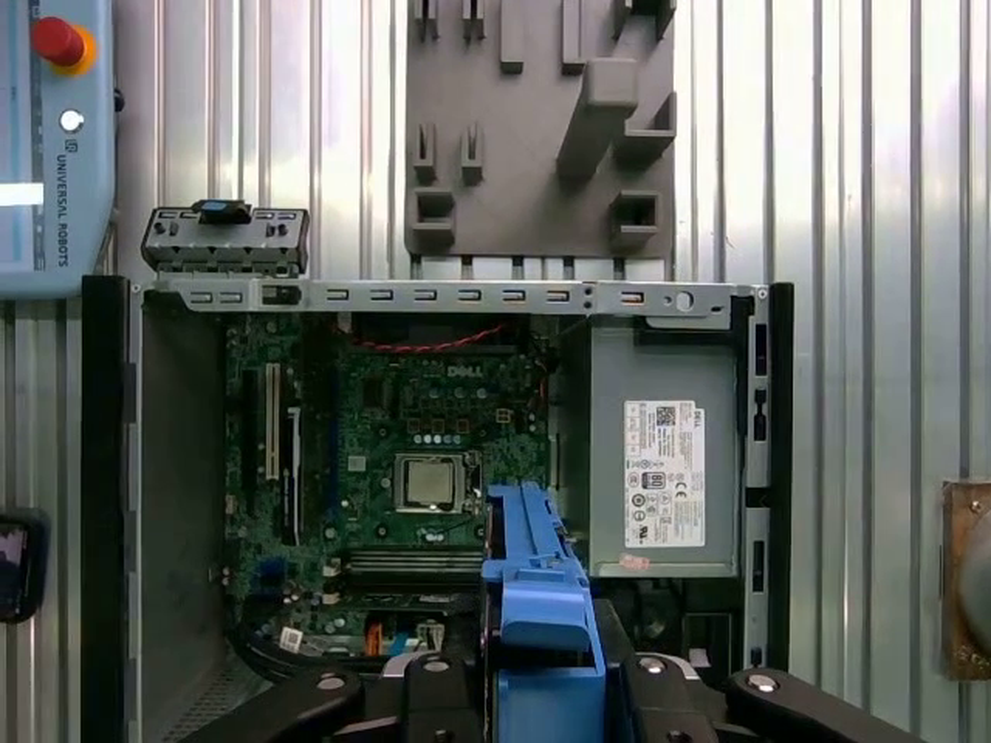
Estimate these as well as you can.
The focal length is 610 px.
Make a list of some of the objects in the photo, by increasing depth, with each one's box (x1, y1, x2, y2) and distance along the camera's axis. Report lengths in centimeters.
- metal bracket: [146, 274, 756, 331]; 30.8 cm
- metal bracket: [746, 286, 774, 488]; 31.3 cm
- metal bracket: [141, 200, 310, 277]; 34.3 cm
- green motherboard: [221, 314, 548, 655]; 45.8 cm
- black smartphone: [0, 514, 48, 624]; 45.9 cm
- brown block: [943, 481, 991, 681]; 47.5 cm

